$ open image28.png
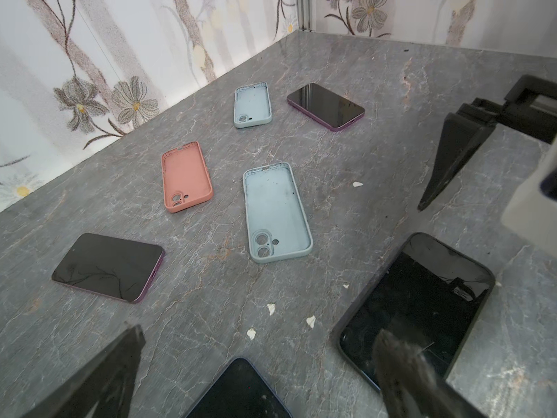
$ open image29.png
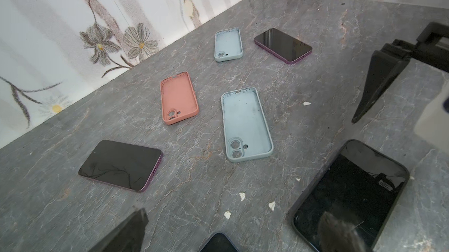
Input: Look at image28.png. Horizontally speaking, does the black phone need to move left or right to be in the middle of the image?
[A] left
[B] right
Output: A
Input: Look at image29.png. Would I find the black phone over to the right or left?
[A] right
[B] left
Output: A
